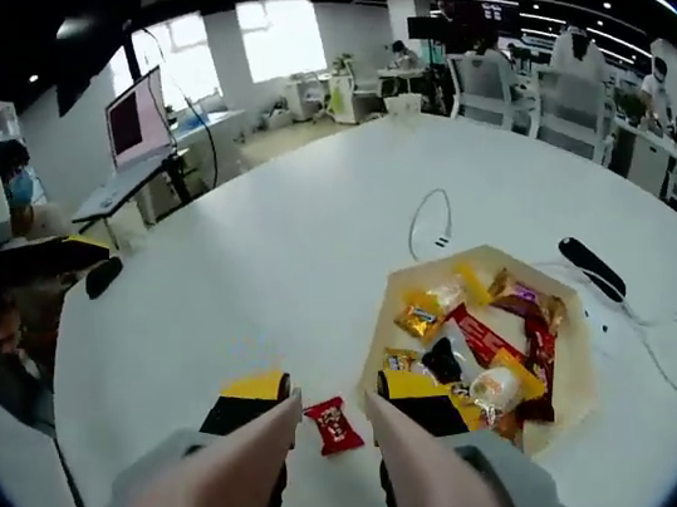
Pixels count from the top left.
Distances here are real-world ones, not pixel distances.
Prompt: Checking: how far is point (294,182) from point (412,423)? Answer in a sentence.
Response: Going straight from point (294,182) to point (412,423) covers 48.7 centimeters.

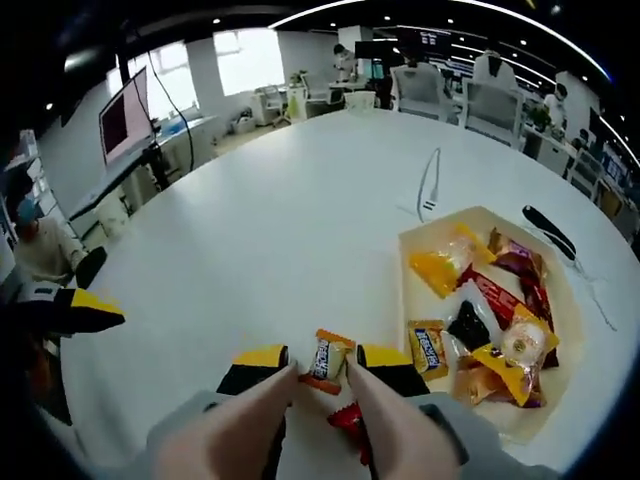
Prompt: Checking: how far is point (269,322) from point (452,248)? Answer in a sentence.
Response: Going straight from point (269,322) to point (452,248) covers 16.2 centimeters.

